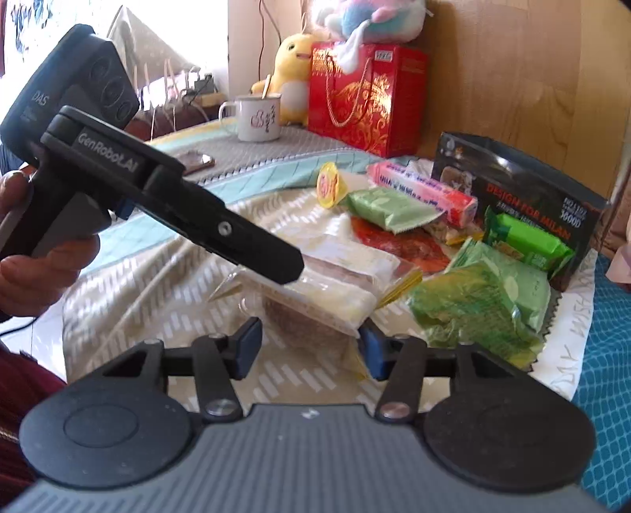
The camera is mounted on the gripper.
Query: Is the spot at <250, 83> more remote from the camera than the spot at <313, 204>? Return a boolean.
Result: true
Query: What's nearer the camera in this picture, the spot at <362, 321> or the spot at <199, 322>?
Result: the spot at <362, 321>
Query: how far away is the spot at <199, 322> from the spot at <112, 402>
Result: around 13.2cm
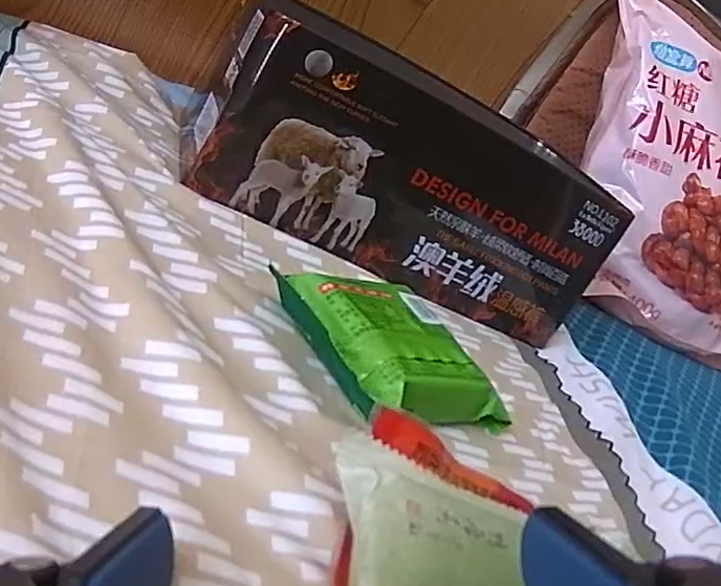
Query: Is the spot at <110, 394> more remote from the camera than the spot at <87, 498>? Return a boolean.
Result: true
Query: What's nearer the camera in this picture, the spot at <286, 404> or the spot at <517, 104>?
Result: the spot at <286, 404>
Query: how far away is the spot at <110, 394> from the spot at <87, 498>
Result: around 3.5cm
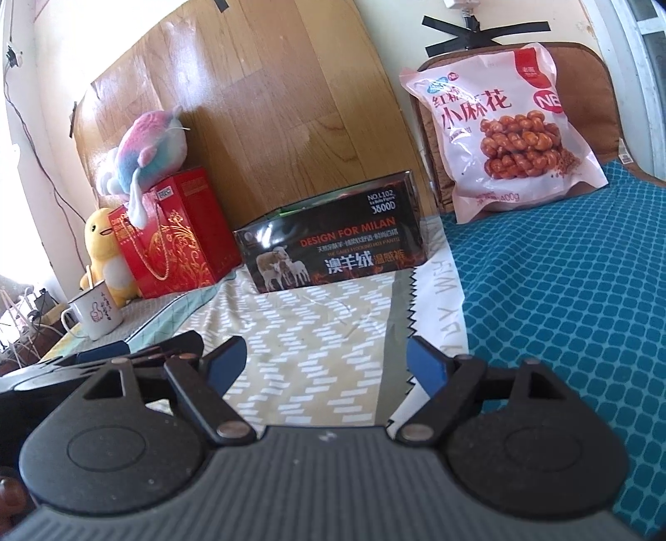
Query: Is the spot at <266, 390> more remote from the camera than the spot at <248, 191>? Return a boolean.
Result: false
Query: What's nearer the camera in this picture, the spot at <362, 331> or the spot at <110, 288>?
Result: the spot at <362, 331>
Query: how far away is the spot at <110, 288> from the spot at <266, 390>
Result: around 52.1cm
